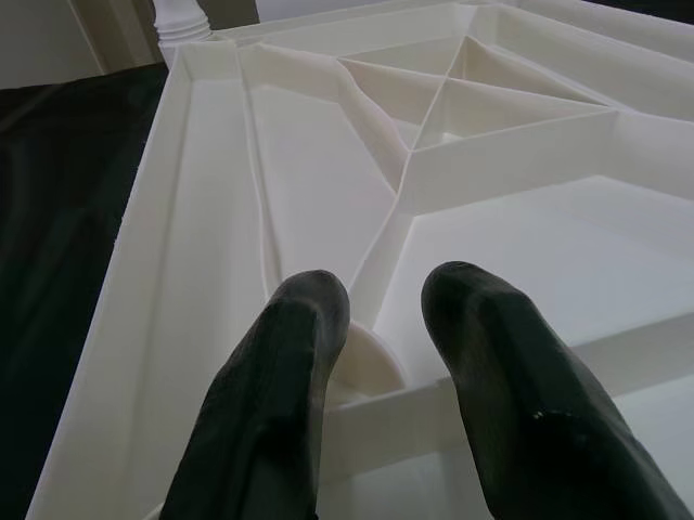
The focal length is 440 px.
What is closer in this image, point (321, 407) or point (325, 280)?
point (321, 407)

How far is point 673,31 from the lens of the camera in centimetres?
26.3

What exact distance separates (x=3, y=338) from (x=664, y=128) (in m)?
0.273

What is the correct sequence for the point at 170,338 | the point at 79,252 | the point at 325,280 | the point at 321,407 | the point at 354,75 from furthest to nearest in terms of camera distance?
the point at 354,75 → the point at 79,252 → the point at 170,338 → the point at 325,280 → the point at 321,407

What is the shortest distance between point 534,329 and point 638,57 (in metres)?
0.258

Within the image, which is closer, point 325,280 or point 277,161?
point 325,280

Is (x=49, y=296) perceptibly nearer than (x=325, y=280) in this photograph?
No

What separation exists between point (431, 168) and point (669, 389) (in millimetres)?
111

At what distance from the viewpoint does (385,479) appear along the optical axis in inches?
4.02

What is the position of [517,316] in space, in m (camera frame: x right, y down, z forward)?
(0.027, 0.009, 0.071)

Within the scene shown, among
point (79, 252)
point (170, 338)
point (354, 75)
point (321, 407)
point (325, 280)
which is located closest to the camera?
point (321, 407)

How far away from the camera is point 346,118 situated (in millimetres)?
271

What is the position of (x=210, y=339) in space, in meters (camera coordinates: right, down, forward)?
(-0.045, 0.025, 0.140)

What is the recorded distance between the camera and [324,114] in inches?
11.03

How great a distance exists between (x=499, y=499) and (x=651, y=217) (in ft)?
0.518

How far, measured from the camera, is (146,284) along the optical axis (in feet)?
0.508

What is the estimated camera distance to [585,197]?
193 millimetres

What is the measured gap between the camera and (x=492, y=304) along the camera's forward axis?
2.95 inches

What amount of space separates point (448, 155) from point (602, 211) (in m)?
0.069

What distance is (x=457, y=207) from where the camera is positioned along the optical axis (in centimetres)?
19.6

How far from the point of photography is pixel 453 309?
8.7 cm

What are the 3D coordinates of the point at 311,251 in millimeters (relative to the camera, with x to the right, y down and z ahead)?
(-16, -3, 175)

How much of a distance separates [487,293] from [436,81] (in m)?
0.194
